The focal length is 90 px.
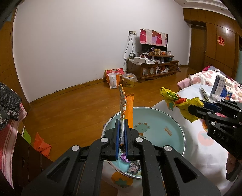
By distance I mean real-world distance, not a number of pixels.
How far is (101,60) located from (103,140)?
74.30 inches

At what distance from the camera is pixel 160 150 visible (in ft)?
0.23

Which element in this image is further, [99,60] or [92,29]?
[99,60]

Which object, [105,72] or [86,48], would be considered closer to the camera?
[86,48]

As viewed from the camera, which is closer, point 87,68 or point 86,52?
point 86,52

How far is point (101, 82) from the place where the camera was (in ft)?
6.29

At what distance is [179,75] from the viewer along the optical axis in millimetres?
2320

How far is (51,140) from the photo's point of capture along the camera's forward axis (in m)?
0.79

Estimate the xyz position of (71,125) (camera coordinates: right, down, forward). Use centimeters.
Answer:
(-60.7, 32.5, 100.2)

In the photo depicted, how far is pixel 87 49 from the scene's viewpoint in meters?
1.50

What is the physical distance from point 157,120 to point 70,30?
1851 millimetres

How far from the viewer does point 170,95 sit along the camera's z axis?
0.572 ft

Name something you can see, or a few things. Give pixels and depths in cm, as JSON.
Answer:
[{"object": "pale blue basin", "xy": [159, 120], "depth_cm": 29.4}, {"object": "long orange snack wrapper", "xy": [128, 108], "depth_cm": 15.9}]

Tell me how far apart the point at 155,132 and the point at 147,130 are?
3.4 cm

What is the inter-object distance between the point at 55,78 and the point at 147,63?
1827 millimetres

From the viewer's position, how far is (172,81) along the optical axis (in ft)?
6.33

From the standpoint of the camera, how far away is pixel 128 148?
7.0cm

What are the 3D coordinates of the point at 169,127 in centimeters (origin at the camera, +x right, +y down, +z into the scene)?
(15.6, 9.0, 26.2)
